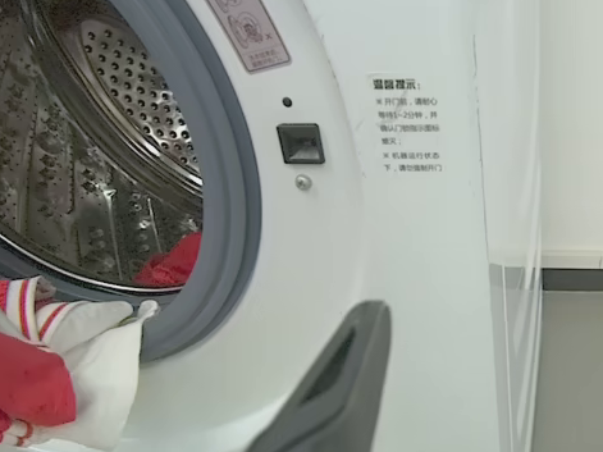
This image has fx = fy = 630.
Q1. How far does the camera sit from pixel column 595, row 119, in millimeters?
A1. 837 millimeters

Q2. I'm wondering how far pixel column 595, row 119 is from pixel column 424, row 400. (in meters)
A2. 0.611 meters

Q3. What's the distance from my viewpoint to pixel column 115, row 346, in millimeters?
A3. 424 millimeters

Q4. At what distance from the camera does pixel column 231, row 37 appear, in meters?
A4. 0.349 meters

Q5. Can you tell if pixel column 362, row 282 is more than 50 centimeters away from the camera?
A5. no

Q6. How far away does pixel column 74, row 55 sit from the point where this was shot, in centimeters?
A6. 87.7 centimeters

